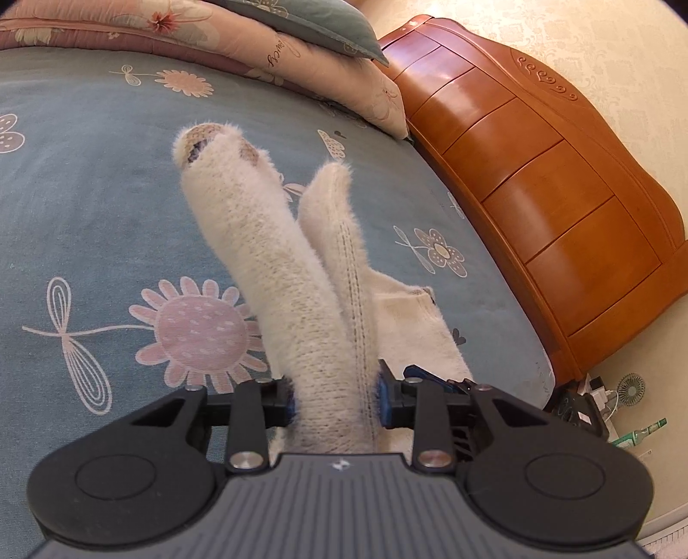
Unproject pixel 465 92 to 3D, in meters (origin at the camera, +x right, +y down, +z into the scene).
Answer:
(0.470, -0.750, 0.977)

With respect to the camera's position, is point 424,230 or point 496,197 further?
point 496,197

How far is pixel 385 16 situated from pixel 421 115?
842mm

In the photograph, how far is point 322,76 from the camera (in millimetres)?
743

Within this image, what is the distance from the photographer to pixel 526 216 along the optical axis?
84.0cm

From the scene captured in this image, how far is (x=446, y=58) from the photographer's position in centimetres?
103.3

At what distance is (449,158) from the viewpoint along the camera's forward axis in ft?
3.351

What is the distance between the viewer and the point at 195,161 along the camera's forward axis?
13.1cm

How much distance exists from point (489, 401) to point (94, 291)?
33.7 cm

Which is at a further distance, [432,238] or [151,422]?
[432,238]

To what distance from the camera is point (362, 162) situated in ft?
2.569

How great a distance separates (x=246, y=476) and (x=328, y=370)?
69 millimetres

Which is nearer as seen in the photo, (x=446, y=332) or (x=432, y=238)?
(x=446, y=332)

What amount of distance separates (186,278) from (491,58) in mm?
1327

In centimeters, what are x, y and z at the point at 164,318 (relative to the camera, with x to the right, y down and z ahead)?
(-17.8, 2.8, 28.7)

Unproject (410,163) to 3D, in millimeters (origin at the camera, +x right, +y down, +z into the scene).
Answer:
(233, -429, 1005)

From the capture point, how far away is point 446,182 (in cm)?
102.4

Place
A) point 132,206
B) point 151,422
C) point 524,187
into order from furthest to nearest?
point 524,187 → point 132,206 → point 151,422

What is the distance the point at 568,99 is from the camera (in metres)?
0.747

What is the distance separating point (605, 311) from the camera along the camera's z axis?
66.9 centimetres

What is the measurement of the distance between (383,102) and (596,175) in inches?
28.61

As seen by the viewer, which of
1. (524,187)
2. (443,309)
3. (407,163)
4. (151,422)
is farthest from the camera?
(407,163)

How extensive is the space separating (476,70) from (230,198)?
4.264ft
